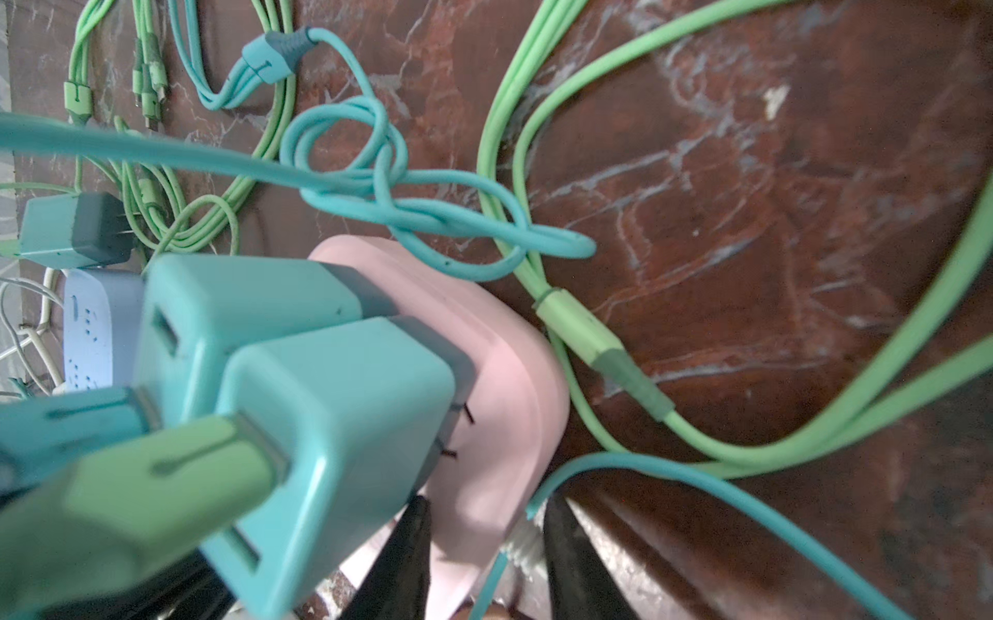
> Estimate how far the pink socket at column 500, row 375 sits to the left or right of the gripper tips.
5 mm to the right.
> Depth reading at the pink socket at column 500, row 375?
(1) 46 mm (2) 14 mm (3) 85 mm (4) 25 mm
(3) 85 mm
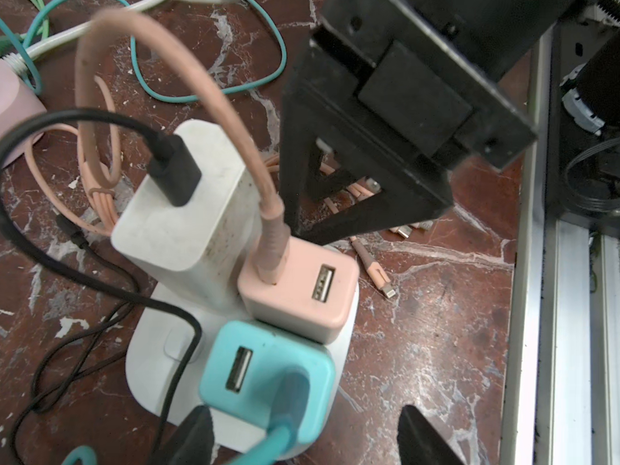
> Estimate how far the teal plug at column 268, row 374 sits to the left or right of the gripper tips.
10 mm to the left.
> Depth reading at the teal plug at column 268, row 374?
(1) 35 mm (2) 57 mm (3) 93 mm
(3) 93 mm
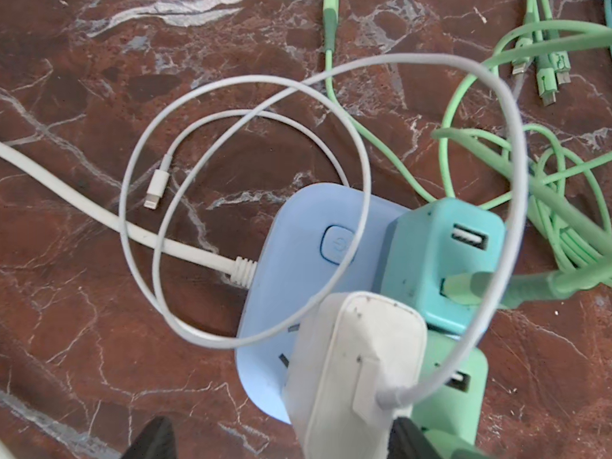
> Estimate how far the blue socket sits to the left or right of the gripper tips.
12 mm to the right.
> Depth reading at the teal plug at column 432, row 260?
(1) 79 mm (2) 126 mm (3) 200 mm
(2) 126 mm
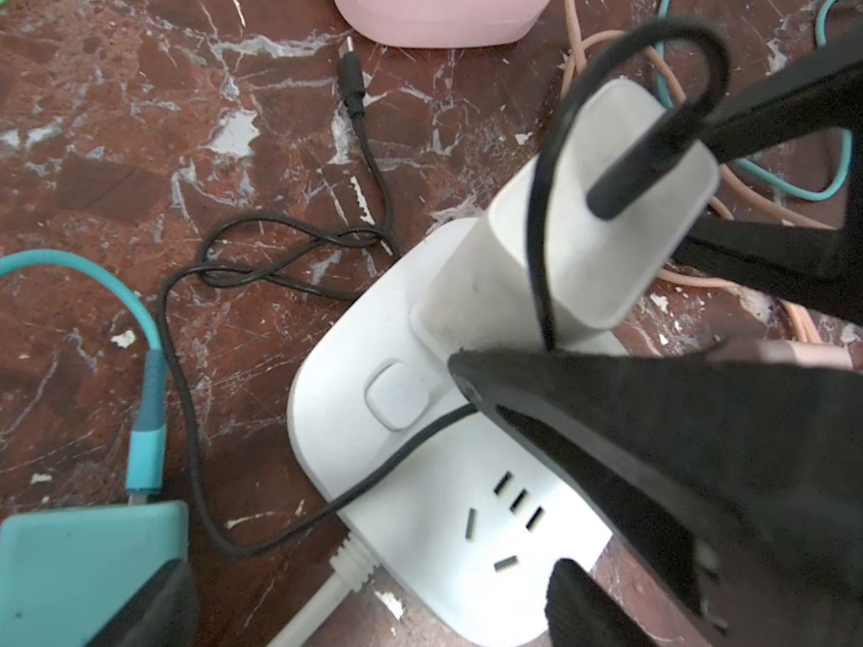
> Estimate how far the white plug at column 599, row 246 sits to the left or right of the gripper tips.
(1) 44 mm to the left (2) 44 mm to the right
(2) 44 mm to the right
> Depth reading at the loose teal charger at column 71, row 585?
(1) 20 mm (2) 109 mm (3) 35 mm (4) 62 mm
(2) 109 mm
